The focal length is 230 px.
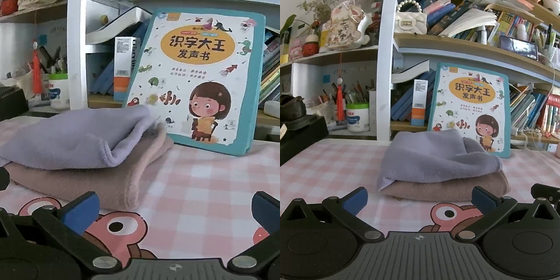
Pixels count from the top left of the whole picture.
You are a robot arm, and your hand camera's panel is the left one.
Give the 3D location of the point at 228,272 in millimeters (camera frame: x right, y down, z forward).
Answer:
(21, 34, 51)

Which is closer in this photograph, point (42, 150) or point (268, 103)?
point (42, 150)

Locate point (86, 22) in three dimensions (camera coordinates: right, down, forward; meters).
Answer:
(-0.141, -0.289, 0.529)

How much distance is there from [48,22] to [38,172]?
2.605 ft

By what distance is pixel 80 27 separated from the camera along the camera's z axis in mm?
465

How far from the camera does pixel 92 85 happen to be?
0.583 meters

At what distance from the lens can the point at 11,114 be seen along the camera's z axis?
0.589m

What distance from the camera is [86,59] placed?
531 mm

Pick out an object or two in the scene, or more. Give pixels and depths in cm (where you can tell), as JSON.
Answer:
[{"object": "pink cloth", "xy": [106, 179], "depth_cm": 22.8}, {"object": "lavender cloth", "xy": [77, 141]}]

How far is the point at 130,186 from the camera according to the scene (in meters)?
0.220

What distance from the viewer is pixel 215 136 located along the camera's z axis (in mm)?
368

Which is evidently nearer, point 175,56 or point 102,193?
point 102,193

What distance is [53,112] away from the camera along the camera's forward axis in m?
0.639

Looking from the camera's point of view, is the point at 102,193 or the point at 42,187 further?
the point at 42,187

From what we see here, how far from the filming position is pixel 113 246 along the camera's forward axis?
19.1cm

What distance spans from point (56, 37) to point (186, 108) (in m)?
0.688

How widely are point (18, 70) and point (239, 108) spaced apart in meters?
0.767

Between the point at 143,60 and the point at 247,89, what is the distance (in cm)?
20.9
